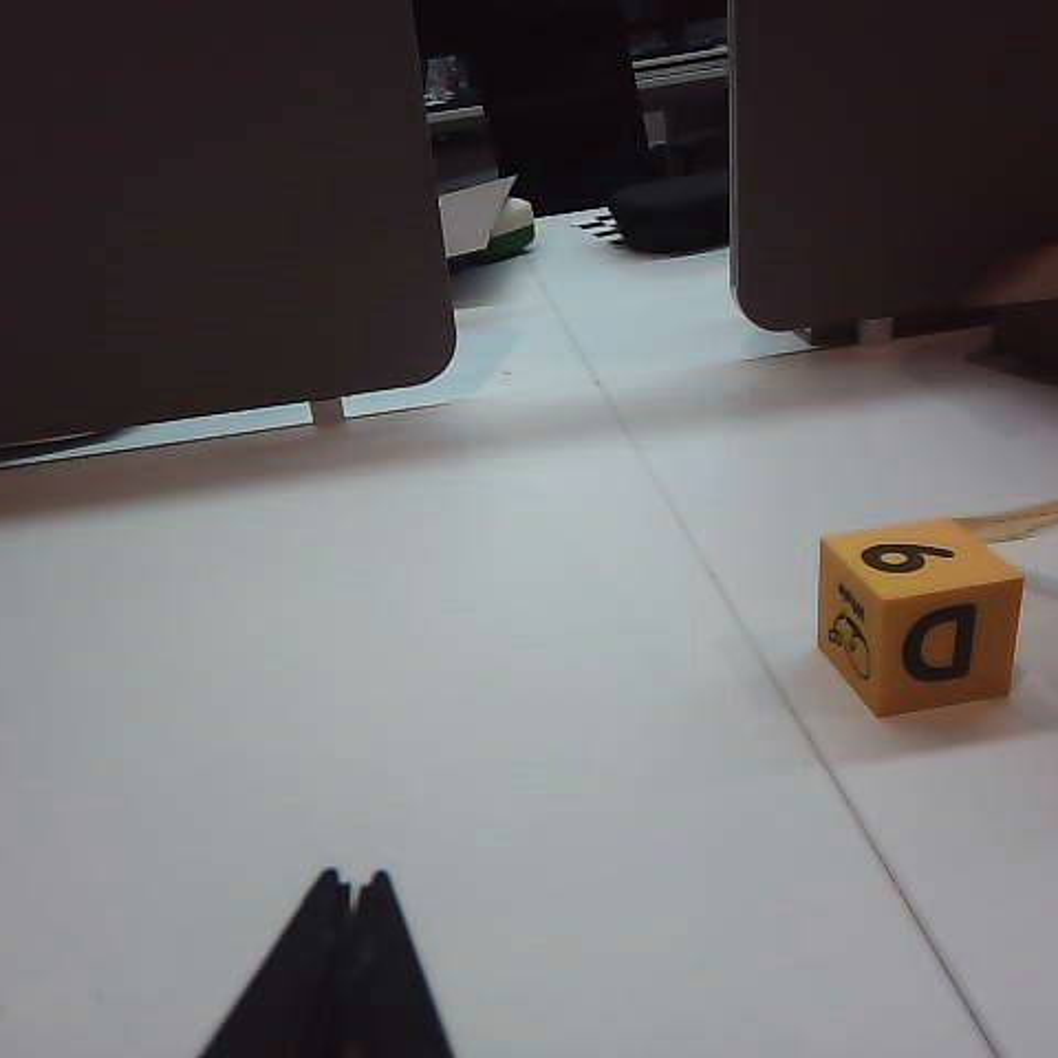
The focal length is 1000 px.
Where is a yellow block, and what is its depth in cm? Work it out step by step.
Location: (922, 616)
Edges: (816, 632), (1023, 600)
Size in the image = sqrt((1023 - 816)^2 + (632 - 600)^2) = 209 px
Real size ≈ 7.6 cm
Depth = focal length * real size / size in the image = 1000 * 7.6 / 209 = 36.4 cm
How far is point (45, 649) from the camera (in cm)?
49.6
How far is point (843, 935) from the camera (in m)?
0.288
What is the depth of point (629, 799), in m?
0.349
